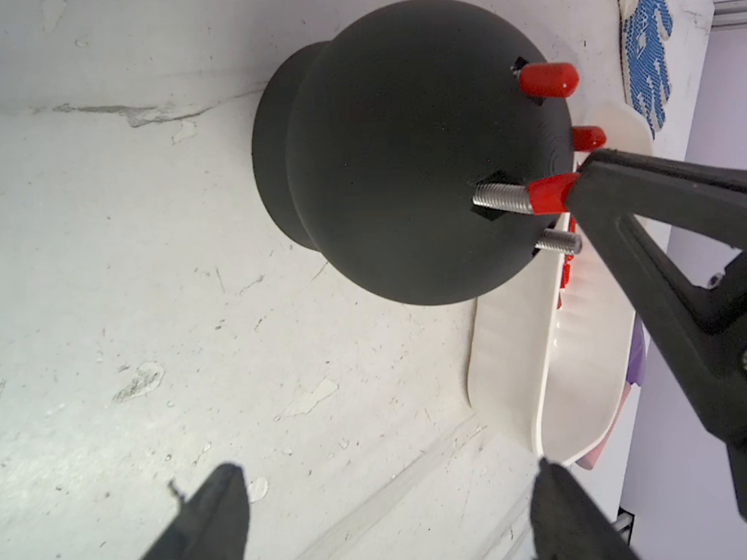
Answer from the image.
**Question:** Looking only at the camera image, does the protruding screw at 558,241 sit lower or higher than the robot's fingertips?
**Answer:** Higher

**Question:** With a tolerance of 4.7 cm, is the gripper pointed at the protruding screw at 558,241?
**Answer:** No

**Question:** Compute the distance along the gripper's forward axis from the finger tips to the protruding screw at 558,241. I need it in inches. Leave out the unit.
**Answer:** 3.9

